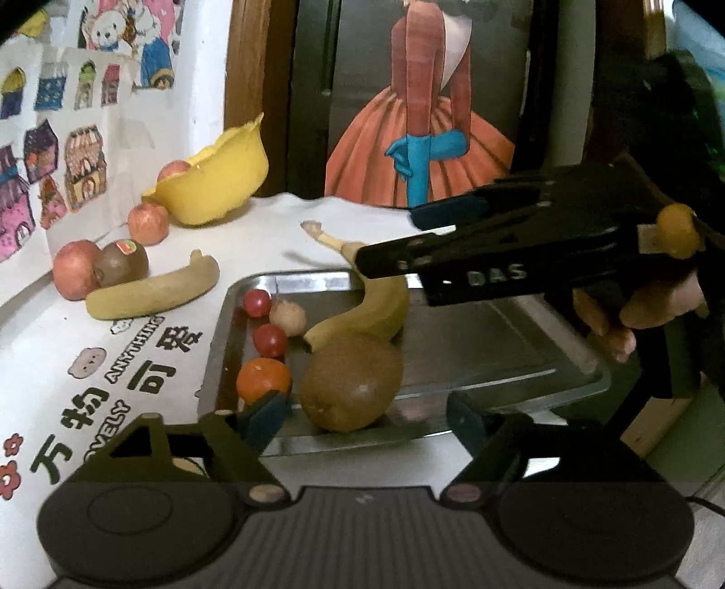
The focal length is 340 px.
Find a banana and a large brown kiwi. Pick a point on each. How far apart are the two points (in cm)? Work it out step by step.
Banana: at (152, 295), depth ≈ 25.2 cm
Large brown kiwi: at (351, 381), depth ≈ 16.5 cm
Offset in the image plane ≈ 18.6 cm
Depth offset = 25.2 - 16.5 = 8.7 cm
Distance = sqrt(offset in the image plane^2 + depth offset^2) = sqrt(18.6^2 + 8.7^2) = 20.5 cm
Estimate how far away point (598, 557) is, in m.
0.03
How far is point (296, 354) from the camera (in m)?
0.24
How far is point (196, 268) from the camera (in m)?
0.29
